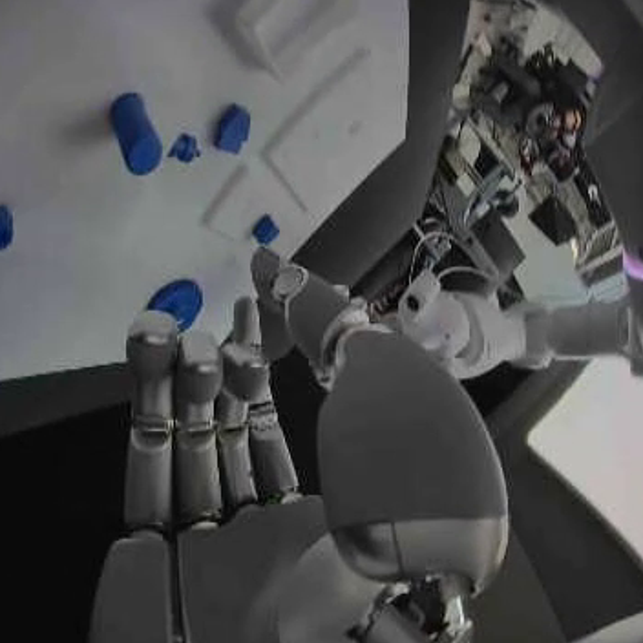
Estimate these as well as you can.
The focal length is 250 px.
What is the true 3D distance from the surface at [298, 86] to the surface at [415, 178]? ~367 mm
What is the true 3D distance from the surface at [364, 242] to the surface at [305, 170]? ~333 mm
What is the true 3D distance from the surface at [271, 203] to the surface at [433, 119]? ~282 mm
The surface at [433, 119] — depth? ~315 mm
What's the z-distance of the surface at [305, 170] from the camera? ~227 mm
Where along the depth axis is the surface at [415, 178], counting from the camera? ~448 mm
What margin of depth does the surface at [364, 242] have over the surface at [271, 203]? ~307 mm
